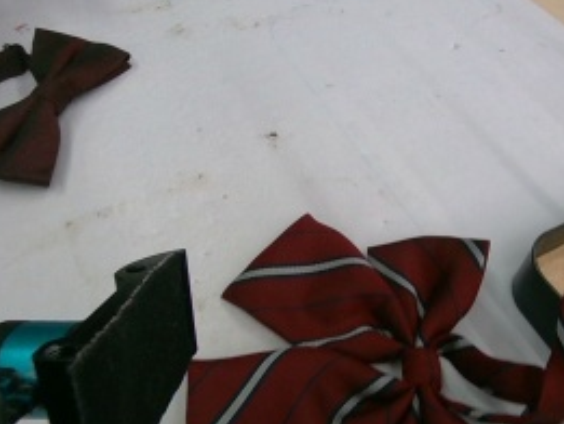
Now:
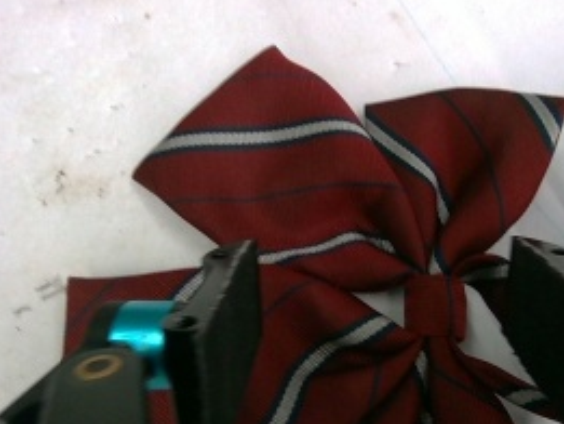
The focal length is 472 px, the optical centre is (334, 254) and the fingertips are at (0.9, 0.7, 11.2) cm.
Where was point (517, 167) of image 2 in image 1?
[463, 282]
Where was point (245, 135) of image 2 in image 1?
[294, 268]
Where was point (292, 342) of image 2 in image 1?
[332, 396]
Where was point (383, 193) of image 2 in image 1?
[383, 300]
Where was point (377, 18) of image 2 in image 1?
[370, 193]
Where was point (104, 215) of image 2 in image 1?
[203, 321]
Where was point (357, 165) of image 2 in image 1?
[366, 284]
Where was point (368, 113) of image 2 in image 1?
[370, 252]
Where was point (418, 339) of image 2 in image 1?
[412, 386]
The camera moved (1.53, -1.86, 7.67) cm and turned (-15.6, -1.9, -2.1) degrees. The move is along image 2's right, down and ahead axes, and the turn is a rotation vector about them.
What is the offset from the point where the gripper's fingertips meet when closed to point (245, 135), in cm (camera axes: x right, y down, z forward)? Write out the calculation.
Match in image 1: (294, 268)
Lens distortion: small
With the camera's turn undone = (294, 268) rotated by (15.6, 1.9, 2.1) degrees = (311, 136)
Disparity in x = 311 - 245 = 66 px
Pixels from centre = 311 - 334 = -23 px
Depth = (focal length × move right - pixels from centre × move ahead) / disparity = (472 × 1.53 - (-23) × 7.67) / 66 = (722.16 - (-176.41)) / 66 = 898.57 / 66 = 13.6 cm
Right of the camera = (x - centre x) × depth / focal length = (245 - 334) × 13.6 / 472 = -2.6 cm
Down from the camera = (y - centre y) × depth / focal length = (135 - 254) × 13.6 / 472 = -3.4 cm
From the fingertips = (right, down, depth) - fingertips = (-2.6, -3.4, 13.6) - (0.9, 0.7, 11.2) = (-3.5, -4.1, 2.4) cm
Between the fingers? no
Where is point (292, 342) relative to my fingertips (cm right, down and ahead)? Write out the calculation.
Match in image 1: (332, 396)
Lens distortion: small
With the camera's turn undone = (332, 396) rotated by (15.6, 1.9, 2.1) degrees = (345, 264)
Disparity in y = 264 - 342 = -78 px
Pixels from centre = 264 - 254 = 10 px
Depth = (focal length × move down - pixels from centre × move ahead) / disparity = (472 × (-1.86) - 10 × 7.67) / (-78) = (-877.92 - 76.7) / (-78) = -954.62 / (-78) = 12.2 cm
Right of the camera = (x - centre x) × depth / focal length = (292 - 334) × 12.2 / 472 = -1.1 cm
Down from the camera = (y - centre y) × depth / focal length = (342 - 254) × 12.2 / 472 = 2.3 cm
From the fingertips = (right, down, depth) - fingertips = (-1.1, 2.3, 12.2) - (0.9, 0.7, 11.2) = (-2.0, 1.6, 1.0) cm
Between the fingers? no
